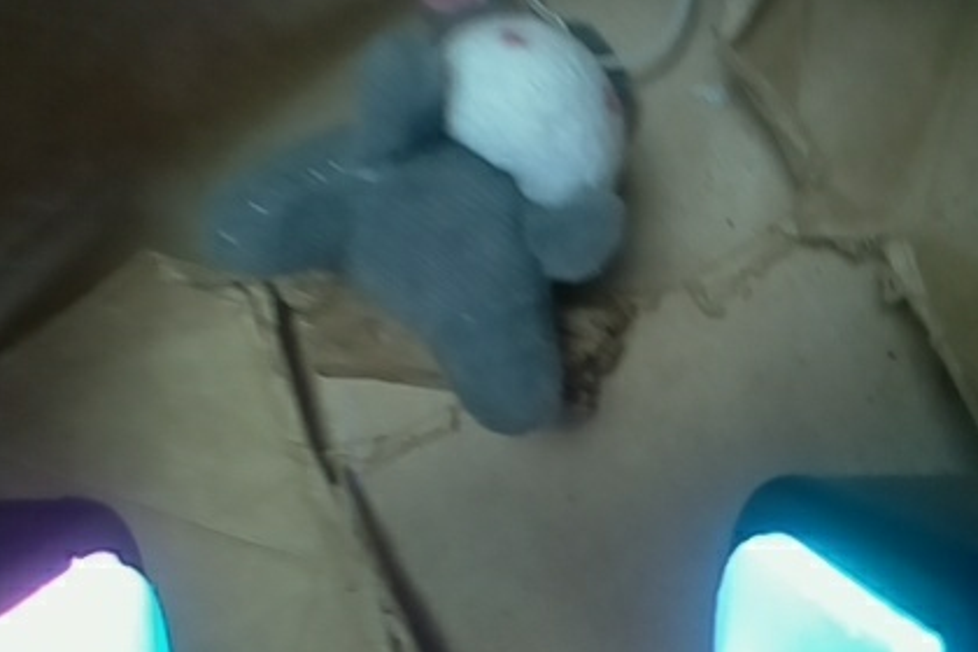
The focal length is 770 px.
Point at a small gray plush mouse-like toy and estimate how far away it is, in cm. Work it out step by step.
Position in the image: (466, 194)
Opposite edges: (385, 309), (554, 28)
Size in the image = √((554 − 385)² + (309 − 28)²) = 328 px
Physical size ≈ 4.7 cm
Distance = focal length × physical size / size in the image = 770 × 4.7 / 328 = 11.0 cm
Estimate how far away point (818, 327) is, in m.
0.129
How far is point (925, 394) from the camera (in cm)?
12.4
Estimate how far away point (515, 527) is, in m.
0.141
